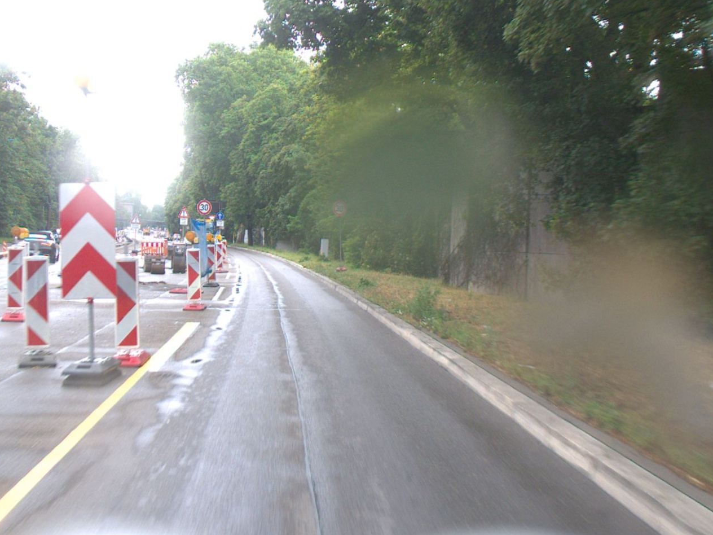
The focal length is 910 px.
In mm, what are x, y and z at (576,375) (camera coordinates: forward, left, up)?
(8839, -2091, -980)

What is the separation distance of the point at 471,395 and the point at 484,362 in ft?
5.18

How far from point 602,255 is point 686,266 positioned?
530 centimetres

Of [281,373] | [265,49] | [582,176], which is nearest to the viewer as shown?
[281,373]

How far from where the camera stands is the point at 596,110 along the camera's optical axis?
17.4 meters

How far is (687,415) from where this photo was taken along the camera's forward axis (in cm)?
744

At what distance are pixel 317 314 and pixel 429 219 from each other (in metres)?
21.5

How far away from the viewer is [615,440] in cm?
671

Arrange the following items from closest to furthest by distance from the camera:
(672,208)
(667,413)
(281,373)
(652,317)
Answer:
(667,413) → (281,373) → (672,208) → (652,317)

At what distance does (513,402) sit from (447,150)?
38.9 metres

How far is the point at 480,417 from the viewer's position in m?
8.26

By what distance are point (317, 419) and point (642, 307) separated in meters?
9.92

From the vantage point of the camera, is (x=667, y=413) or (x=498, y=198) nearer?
(x=667, y=413)

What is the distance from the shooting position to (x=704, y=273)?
43.4 feet

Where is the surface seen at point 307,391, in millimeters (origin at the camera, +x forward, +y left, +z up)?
(9401, 508, -1219)

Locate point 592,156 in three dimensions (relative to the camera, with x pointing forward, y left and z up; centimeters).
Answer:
(1750, -447, 201)

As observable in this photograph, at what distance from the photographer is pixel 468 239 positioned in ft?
89.8

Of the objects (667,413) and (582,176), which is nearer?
(667,413)

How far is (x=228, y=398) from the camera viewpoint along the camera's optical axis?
886 cm

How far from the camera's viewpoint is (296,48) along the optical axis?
28.3 m

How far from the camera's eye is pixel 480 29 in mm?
19084

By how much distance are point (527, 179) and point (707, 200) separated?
7.86 meters

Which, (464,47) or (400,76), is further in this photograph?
(400,76)
